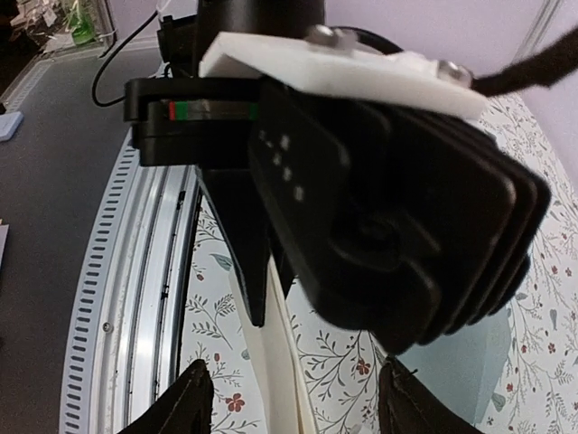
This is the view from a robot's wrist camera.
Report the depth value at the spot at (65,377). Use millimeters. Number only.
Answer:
239
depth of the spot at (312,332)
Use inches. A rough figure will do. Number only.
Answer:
12
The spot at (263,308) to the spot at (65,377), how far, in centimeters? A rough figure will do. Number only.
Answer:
29
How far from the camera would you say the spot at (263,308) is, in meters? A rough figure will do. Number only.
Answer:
0.13
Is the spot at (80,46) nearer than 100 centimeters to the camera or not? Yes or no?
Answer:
Yes.
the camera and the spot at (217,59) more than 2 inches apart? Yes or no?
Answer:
Yes.
